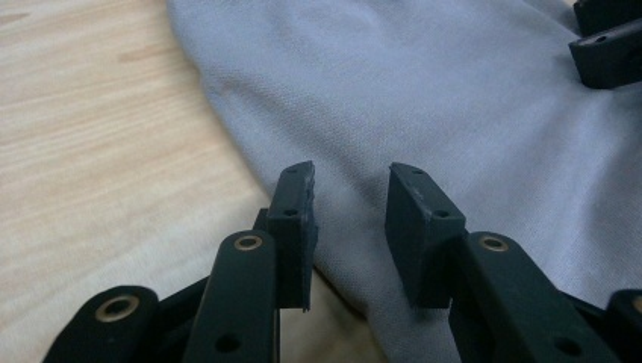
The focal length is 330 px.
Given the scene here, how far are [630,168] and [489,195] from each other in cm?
5.0

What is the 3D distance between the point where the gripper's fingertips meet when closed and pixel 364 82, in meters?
0.048

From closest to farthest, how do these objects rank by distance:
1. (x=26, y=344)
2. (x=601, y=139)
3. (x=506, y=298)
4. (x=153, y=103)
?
(x=506, y=298) < (x=26, y=344) < (x=601, y=139) < (x=153, y=103)

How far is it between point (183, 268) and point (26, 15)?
0.164 meters

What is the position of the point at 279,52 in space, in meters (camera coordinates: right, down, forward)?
(-0.017, -0.053, 0.133)

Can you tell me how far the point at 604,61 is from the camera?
0.131 meters

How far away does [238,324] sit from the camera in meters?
0.051

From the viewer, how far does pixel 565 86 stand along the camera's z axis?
13.6 cm

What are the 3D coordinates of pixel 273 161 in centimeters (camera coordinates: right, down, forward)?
(-1.6, -0.7, 10.7)

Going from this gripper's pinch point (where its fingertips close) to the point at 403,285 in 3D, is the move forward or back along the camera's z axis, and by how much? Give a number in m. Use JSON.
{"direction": "back", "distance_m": 0.032}

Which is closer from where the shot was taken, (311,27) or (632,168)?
(632,168)

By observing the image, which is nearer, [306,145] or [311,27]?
[306,145]

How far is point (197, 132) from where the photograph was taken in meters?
0.131

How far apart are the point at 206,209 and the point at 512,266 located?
0.093 meters

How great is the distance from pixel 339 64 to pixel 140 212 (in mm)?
93

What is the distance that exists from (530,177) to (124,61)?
0.172 m

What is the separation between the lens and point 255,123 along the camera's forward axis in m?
0.116

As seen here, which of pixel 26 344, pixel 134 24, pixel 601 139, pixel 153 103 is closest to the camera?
pixel 26 344

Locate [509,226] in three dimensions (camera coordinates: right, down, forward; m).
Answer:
(0.055, 0.013, 0.095)

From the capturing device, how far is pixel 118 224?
4.35 inches

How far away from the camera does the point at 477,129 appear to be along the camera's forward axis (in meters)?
0.116

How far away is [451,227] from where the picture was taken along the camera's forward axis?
7.0 centimetres

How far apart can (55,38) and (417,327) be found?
19.9cm

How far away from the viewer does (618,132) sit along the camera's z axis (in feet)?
0.395

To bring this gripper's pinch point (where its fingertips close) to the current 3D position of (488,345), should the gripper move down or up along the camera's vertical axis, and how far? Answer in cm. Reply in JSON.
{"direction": "down", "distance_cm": 2.2}

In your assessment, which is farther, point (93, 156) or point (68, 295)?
point (93, 156)

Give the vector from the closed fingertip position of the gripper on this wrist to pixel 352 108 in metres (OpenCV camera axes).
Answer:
(0.001, -0.033, 0.003)
